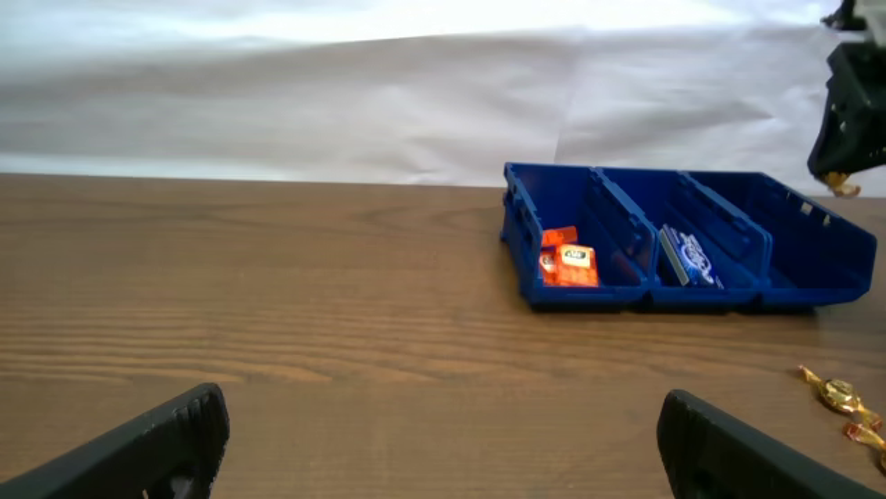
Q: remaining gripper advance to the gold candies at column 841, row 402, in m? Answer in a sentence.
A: The approach depth from the fingertips to the gold candies at column 841, row 402 is about 0.18 m.
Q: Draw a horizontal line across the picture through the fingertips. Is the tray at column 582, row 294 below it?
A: No.
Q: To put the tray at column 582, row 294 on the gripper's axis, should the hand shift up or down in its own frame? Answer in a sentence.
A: To aim directly at the tray at column 582, row 294, the end effector must shift, in its own frame, down.
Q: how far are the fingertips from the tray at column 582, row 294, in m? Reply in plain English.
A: Straight-line range from the fingertips to the tray at column 582, row 294: 0.31 m.
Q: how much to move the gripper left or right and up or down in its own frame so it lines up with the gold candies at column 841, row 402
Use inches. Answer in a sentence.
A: Aligning the claw with the gold candies at column 841, row 402 in the gripper frame takes 11 in to the right and 6 in down.
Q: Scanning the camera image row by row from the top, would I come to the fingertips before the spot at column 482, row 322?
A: No.
